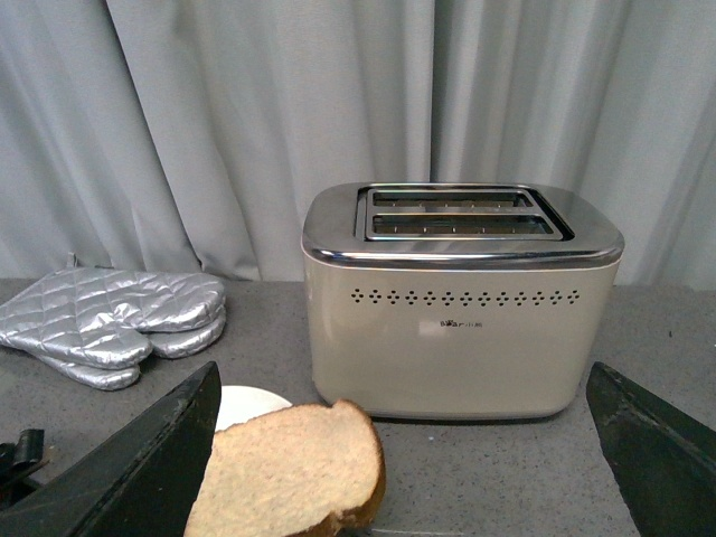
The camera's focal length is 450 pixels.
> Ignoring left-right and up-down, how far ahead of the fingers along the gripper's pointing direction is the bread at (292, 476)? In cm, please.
11.0 centimeters
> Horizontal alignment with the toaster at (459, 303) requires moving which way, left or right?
right
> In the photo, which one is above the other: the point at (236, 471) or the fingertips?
the fingertips
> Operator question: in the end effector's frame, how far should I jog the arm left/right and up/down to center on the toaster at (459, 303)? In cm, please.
right 6.6 centimeters; down 11.6 centimeters
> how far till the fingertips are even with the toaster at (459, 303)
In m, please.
0.201 meters
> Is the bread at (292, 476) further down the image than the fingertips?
yes
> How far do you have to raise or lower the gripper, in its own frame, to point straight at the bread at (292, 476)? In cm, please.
down 19.2 centimeters
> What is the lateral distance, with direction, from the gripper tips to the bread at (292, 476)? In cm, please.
left 5.2 centimeters
